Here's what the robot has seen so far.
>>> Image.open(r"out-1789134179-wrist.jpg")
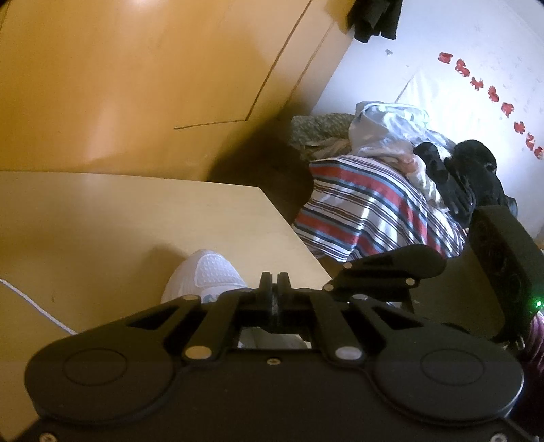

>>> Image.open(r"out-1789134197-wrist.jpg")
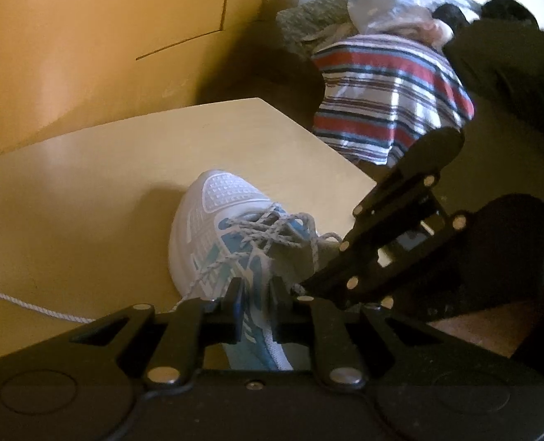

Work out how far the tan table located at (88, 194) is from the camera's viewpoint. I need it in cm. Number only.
30.9
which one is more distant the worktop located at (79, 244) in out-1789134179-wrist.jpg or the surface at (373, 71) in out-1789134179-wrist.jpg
surface at (373, 71) in out-1789134179-wrist.jpg
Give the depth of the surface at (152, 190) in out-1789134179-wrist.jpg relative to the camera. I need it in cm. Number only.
43.3
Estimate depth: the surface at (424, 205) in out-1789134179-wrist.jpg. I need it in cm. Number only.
62.6
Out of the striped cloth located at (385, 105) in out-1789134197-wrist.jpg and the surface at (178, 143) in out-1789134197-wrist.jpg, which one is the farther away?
striped cloth located at (385, 105) in out-1789134197-wrist.jpg
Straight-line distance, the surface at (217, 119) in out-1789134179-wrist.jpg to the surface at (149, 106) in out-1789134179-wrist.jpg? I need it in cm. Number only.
29.0
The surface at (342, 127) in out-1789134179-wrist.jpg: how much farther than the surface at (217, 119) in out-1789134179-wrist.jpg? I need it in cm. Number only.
31.9
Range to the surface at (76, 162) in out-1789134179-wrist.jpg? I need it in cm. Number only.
34.7
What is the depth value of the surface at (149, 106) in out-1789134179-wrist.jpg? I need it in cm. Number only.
42.0
